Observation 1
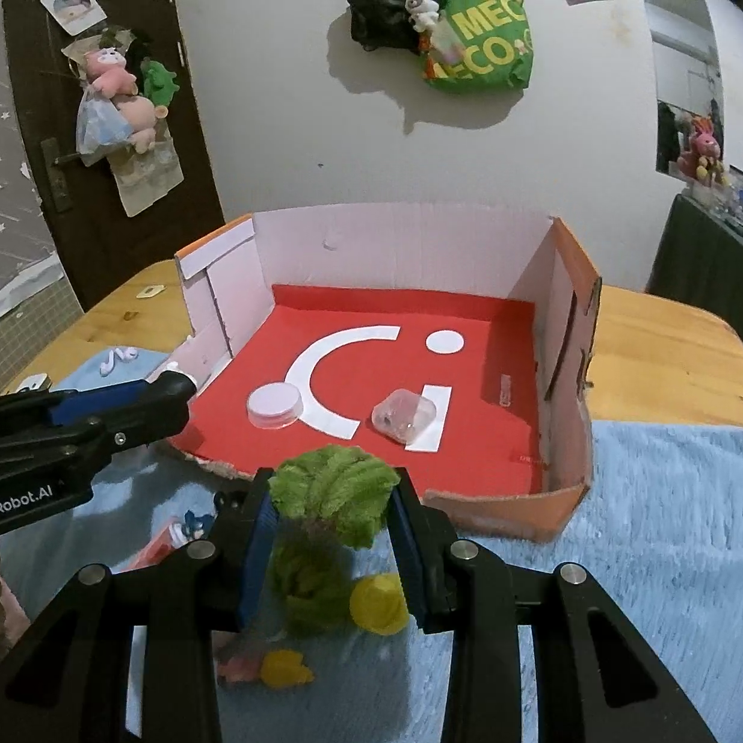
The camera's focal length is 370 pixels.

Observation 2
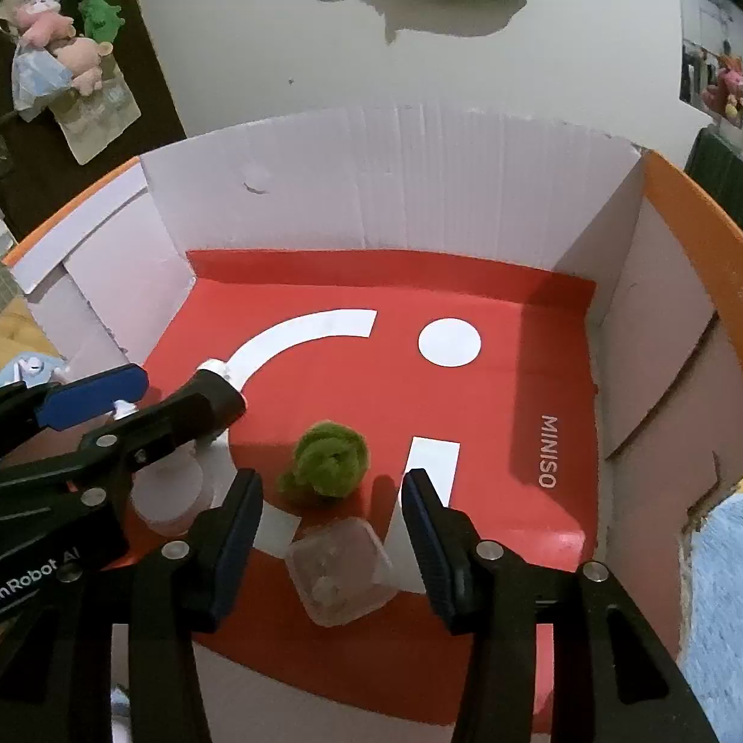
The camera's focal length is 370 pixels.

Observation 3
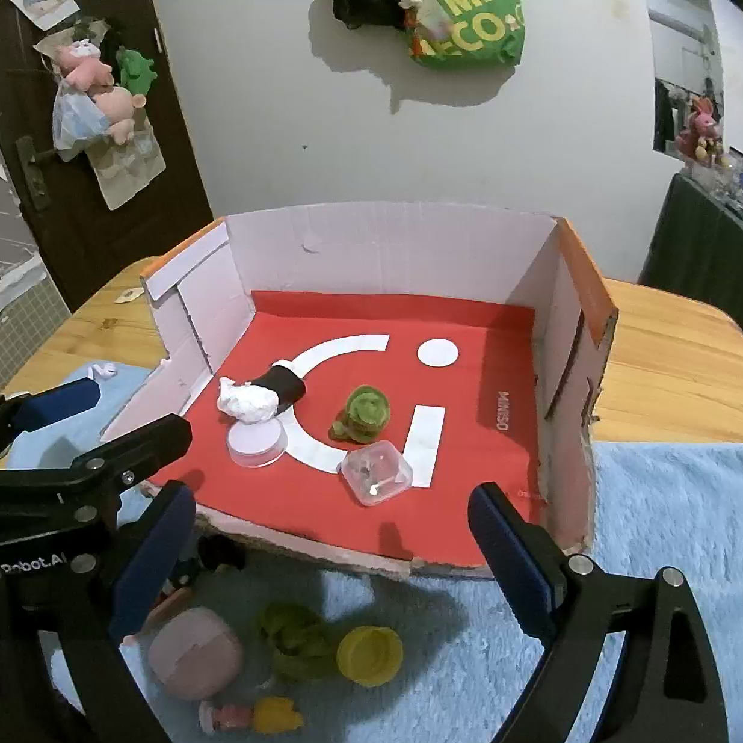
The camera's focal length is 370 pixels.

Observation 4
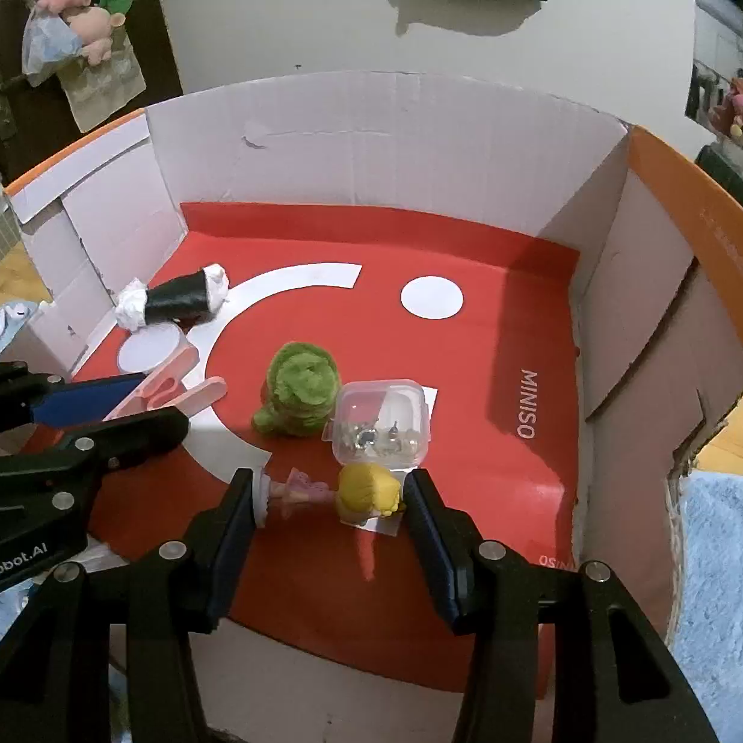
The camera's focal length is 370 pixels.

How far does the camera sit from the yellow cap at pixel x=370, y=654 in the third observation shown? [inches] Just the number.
5.3
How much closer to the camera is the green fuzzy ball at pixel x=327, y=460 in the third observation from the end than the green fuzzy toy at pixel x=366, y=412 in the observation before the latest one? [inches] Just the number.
3.6
